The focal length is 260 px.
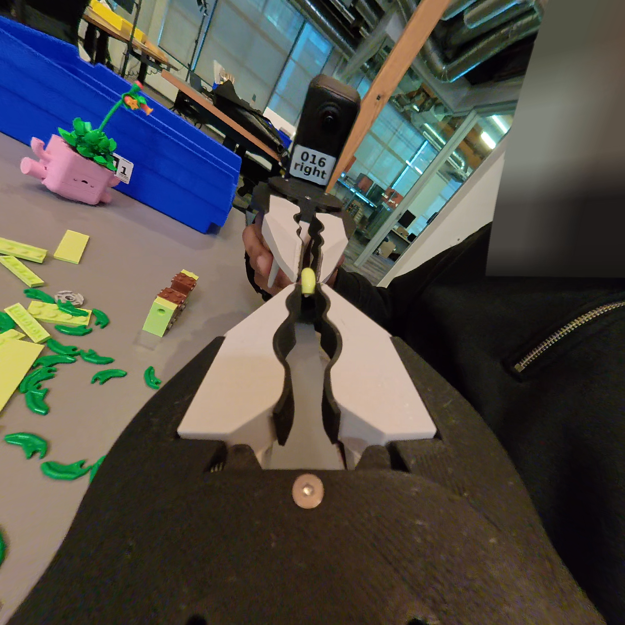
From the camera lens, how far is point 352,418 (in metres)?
0.068

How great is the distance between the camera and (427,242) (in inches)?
116.06

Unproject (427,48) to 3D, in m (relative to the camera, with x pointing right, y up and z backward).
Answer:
(1.318, 3.017, -2.995)

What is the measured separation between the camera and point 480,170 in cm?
268.8

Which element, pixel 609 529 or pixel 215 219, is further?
pixel 215 219

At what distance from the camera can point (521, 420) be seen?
0.644 feet

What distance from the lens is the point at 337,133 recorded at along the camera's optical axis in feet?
0.746

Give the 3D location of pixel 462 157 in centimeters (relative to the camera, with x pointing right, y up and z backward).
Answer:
(251.8, 261.6, -441.4)

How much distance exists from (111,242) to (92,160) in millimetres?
89

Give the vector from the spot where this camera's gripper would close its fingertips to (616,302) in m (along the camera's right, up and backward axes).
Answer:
(0.220, -0.007, -0.037)

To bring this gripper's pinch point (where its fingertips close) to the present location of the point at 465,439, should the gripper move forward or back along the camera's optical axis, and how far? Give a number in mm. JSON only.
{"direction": "back", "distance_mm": 90}

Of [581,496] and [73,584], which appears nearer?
[73,584]

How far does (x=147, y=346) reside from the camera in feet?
0.685

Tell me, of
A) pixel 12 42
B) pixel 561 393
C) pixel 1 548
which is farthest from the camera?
pixel 12 42

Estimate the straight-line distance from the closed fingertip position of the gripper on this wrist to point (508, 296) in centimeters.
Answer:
21.4

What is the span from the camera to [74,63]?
41.2 centimetres

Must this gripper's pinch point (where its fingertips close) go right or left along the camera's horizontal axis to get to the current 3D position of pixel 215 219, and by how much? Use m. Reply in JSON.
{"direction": "left", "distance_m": 0.146}

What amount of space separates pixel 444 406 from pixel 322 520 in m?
0.043

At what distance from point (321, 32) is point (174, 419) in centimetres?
720.5

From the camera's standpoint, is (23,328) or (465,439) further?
(23,328)

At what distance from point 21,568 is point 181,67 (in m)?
6.985

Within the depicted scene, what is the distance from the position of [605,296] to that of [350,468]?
0.244 metres

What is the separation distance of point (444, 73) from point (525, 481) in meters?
4.441

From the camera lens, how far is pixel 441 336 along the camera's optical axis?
0.287m

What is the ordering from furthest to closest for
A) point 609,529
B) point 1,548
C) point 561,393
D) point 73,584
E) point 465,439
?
1. point 561,393
2. point 609,529
3. point 1,548
4. point 465,439
5. point 73,584

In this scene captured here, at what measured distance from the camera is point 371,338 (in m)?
0.095

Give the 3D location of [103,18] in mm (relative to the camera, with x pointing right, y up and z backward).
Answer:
(-2139, 3007, -2678)
